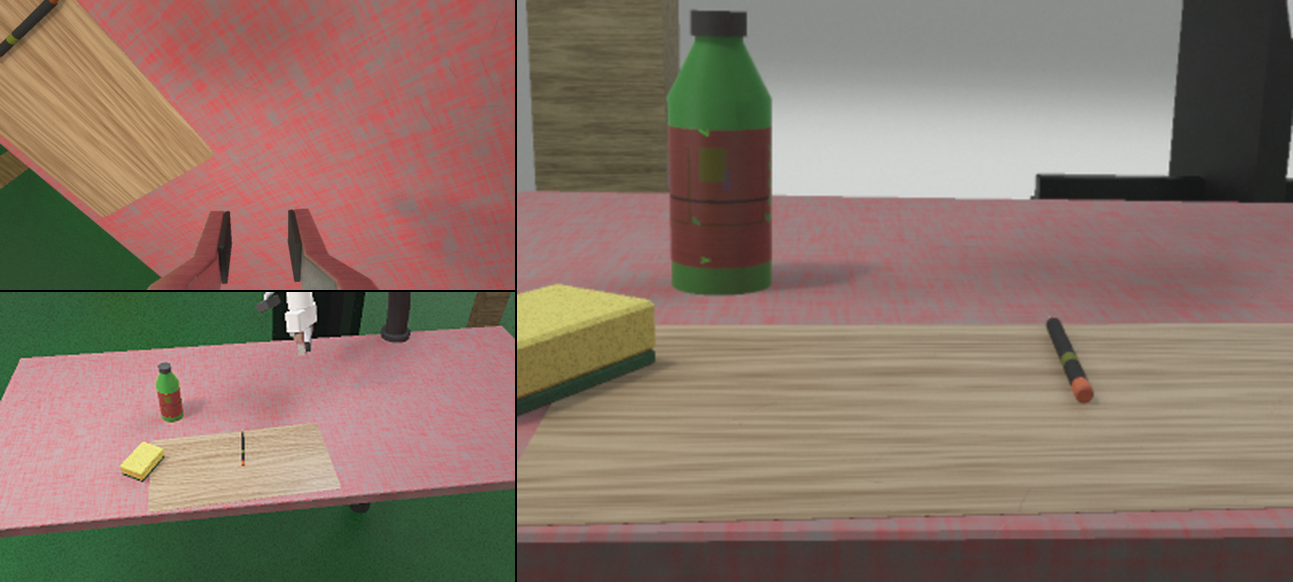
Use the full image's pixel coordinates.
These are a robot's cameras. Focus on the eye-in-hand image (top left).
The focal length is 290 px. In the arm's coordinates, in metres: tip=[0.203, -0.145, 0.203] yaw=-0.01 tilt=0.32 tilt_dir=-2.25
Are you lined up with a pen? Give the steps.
Pen: pixel (27, 25)
Where the gripper would land: (290, 96)
Offset right in the image ≈ -0.227 m
Offset up in the image ≈ 0.055 m
Image right, in the arm's axes = (cos(yaw), sin(yaw)) = (cos(-0.01), sin(-0.01)) = (1.000, -0.010)
Image up, in the arm's axes = (-sin(yaw), cos(yaw)) = (0.010, 1.000)
Move = offset right * image right + offset up * image up = -0.227 * (1.000, -0.010) + 0.055 * (0.010, 1.000) = (-0.226, 0.057) m
Target = tip + move = (0.203, -0.145) + (-0.226, 0.057) = (-0.023, -0.088) m
Length of the move = sqrt((-0.226)^2 + 0.057^2) = 0.233 m
Lined up (within 0.02 m)? 0.233 >= 0.02, so no
